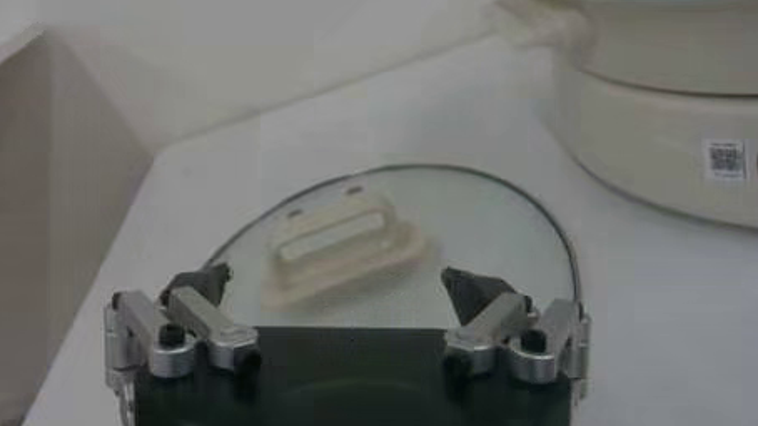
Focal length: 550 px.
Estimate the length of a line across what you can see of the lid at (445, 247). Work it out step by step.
Physical size ≈ 26.4 cm
Endpoints: (224, 247), (568, 247)
Size in the image = 568 − 224 = 344 px
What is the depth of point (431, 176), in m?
0.454
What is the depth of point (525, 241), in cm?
35.7
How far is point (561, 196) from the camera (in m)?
0.383
